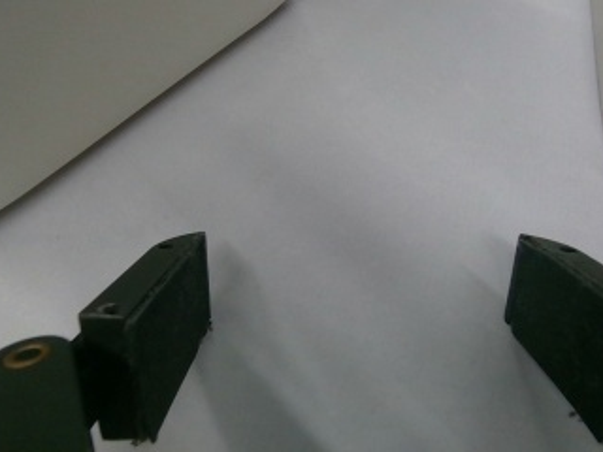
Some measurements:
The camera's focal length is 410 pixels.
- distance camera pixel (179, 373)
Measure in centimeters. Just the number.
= 7.8
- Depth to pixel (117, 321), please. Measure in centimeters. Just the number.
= 6.0
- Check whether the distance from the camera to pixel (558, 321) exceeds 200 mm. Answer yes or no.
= no
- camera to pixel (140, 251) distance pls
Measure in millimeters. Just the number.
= 105
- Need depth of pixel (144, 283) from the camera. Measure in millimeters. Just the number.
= 70
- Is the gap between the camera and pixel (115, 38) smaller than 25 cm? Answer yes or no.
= yes
